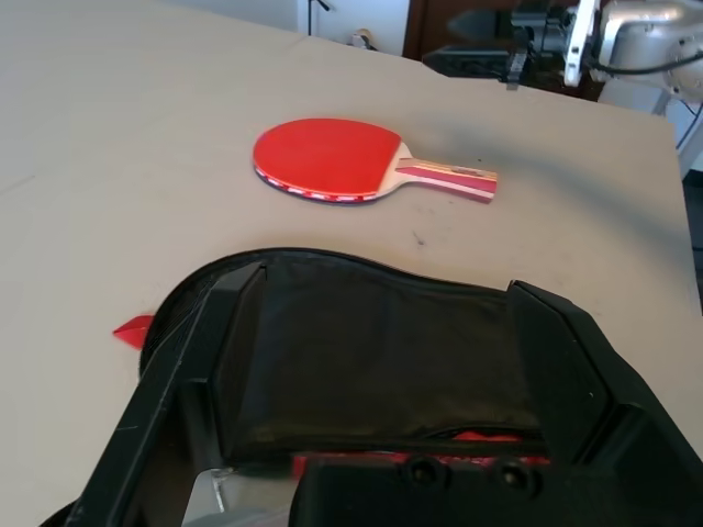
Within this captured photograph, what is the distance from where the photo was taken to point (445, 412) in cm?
26.3

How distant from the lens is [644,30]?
31.6cm

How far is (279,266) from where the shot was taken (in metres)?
0.338

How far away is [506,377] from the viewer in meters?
0.281

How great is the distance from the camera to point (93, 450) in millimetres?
247
